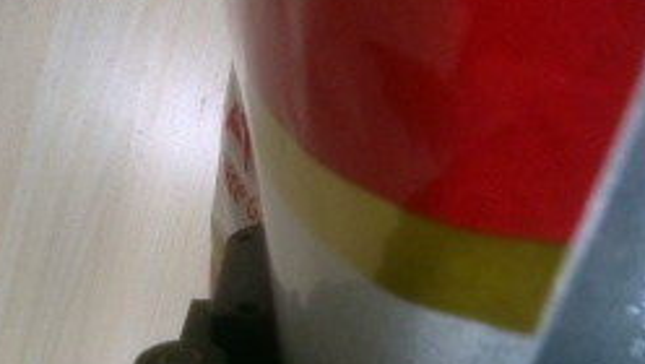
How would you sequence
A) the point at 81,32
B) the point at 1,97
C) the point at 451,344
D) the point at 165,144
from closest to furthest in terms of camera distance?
the point at 451,344
the point at 1,97
the point at 81,32
the point at 165,144

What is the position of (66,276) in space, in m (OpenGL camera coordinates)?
(-0.125, -0.046, -0.266)

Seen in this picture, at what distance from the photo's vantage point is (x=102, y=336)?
1.018ft

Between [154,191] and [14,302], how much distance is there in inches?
4.25

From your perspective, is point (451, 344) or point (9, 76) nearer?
point (451, 344)

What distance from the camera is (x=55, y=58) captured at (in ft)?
0.749

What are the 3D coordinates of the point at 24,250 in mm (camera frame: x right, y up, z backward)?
(-129, -30, -235)

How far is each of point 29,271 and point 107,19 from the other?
0.118 m

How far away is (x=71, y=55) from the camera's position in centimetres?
23.6

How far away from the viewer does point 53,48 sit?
0.225 metres

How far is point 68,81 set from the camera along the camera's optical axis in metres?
0.238

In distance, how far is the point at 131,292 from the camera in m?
0.327

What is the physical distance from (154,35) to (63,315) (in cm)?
14.9

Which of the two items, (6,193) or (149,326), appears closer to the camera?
(6,193)

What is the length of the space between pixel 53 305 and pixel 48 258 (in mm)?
27

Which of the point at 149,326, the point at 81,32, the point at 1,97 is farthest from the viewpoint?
the point at 149,326

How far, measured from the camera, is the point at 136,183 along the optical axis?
305 millimetres

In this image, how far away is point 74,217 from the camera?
10.27 inches

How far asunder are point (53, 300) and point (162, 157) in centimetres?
10.3

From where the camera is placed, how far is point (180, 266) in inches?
14.94

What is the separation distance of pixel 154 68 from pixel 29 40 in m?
0.087

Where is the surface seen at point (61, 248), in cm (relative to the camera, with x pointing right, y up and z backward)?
(-12.3, -3.1, -25.7)
